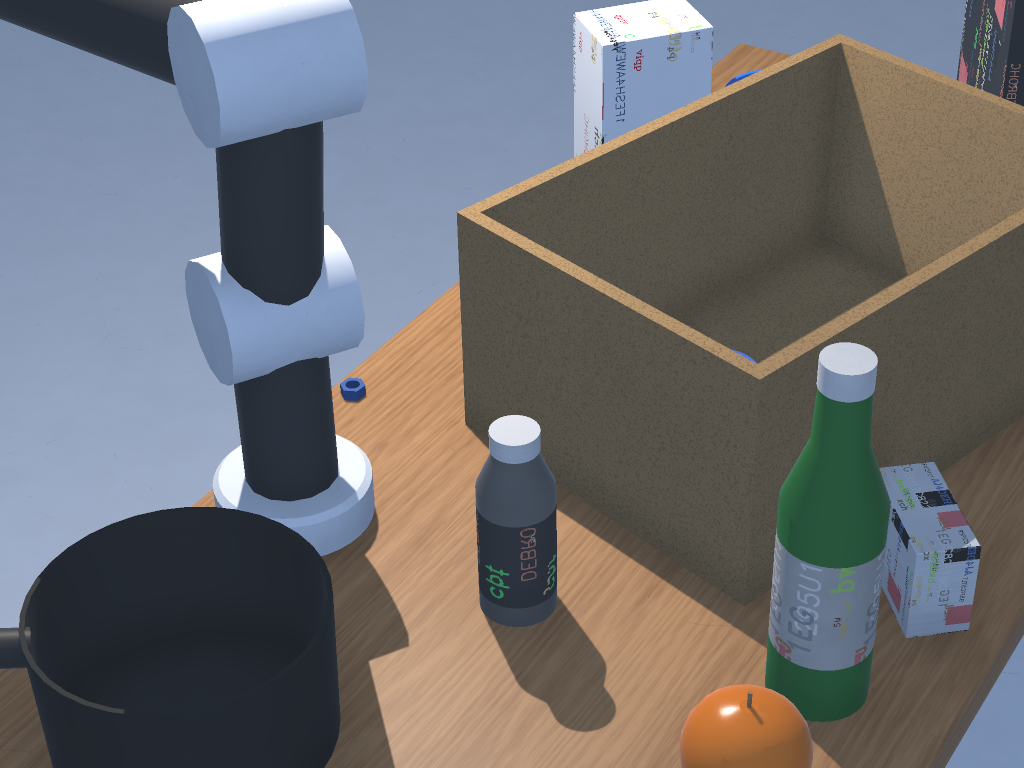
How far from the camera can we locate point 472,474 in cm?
130.9

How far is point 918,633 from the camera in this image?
116.9 cm

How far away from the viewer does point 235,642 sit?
117.3 centimetres

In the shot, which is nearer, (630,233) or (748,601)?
(748,601)

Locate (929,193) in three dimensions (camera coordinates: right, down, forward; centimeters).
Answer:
(30.9, -14.1, 144.6)

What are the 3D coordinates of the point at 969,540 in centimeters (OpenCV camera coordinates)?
(26.7, 9.1, 114.1)

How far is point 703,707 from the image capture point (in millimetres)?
1044

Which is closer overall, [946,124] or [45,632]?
[45,632]

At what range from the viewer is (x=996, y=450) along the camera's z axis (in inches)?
51.96

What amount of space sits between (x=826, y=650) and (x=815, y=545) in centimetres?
7.4

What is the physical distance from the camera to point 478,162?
307.7cm

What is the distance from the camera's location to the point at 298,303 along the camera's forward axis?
1.149 m

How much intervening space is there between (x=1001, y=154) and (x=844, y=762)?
500 millimetres

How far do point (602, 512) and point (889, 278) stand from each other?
0.360 metres

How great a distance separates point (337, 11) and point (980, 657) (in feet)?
1.737

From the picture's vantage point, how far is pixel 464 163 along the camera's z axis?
3076 mm

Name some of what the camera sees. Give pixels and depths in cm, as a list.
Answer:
- bottle (516, 526): 114.0 cm
- pot (183, 645): 117.1 cm

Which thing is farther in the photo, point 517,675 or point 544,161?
point 544,161
